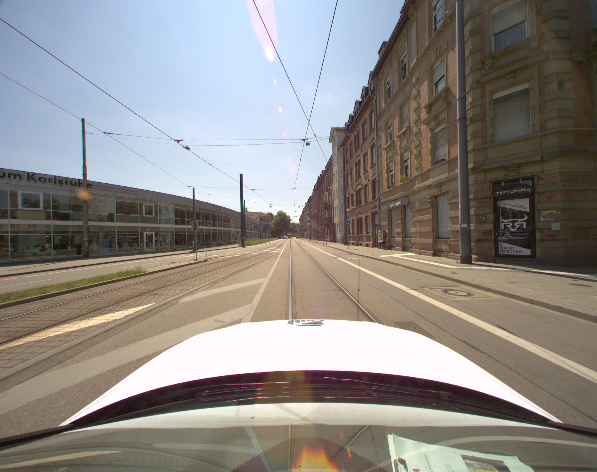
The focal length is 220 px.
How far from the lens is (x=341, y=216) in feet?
113

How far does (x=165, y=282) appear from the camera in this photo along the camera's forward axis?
7.74 metres

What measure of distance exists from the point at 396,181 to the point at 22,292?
19.3 metres

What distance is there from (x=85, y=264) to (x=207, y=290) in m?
15.9

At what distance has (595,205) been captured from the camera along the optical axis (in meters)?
8.09

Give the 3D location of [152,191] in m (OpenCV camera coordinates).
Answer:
(-17.83, -5.08, 26.45)

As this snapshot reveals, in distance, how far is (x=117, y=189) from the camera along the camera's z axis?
23175 mm

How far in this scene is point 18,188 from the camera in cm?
1851

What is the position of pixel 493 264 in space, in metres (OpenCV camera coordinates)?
(7.29, 1.13, 8.56)

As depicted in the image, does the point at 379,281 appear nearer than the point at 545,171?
Yes

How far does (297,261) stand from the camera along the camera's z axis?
1300 cm

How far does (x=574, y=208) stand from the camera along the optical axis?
26.7 ft

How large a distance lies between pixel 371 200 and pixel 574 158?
1422 centimetres

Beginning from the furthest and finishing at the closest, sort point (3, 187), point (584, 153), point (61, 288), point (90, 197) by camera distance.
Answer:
point (90, 197)
point (3, 187)
point (584, 153)
point (61, 288)

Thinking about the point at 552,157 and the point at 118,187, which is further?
the point at 118,187

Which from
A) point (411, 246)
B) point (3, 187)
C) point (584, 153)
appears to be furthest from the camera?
point (3, 187)

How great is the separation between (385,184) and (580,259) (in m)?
12.4

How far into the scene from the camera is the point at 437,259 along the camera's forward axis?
36.0 ft

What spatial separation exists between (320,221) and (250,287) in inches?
2096

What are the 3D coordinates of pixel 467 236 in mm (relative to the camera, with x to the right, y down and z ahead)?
(6765, 77, 9153)

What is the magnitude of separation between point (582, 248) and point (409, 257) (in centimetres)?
613

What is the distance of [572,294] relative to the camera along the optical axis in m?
4.91

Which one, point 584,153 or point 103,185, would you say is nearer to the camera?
point 584,153
